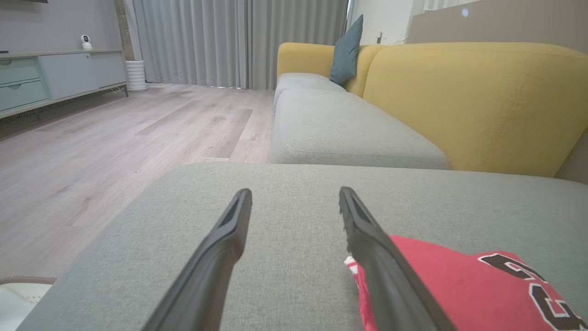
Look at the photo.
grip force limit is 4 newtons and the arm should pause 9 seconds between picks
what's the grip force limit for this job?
4 newtons
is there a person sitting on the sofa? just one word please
no
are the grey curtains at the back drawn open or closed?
drawn closed
For this photo, is the spot at (46,197) or the spot at (273,16) closer to the camera?
the spot at (46,197)
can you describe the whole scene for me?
it's a living room seen from just above a grey sofa seat, with two dark gripper fingers in front and a red piece of fabric with dark, white-edged lettering at the lower right. the sofa stretches back with yellow backrests and a teal cushion. behind it there's a light wood floor, a low cabinet on the left and grey curtains along the far wall.
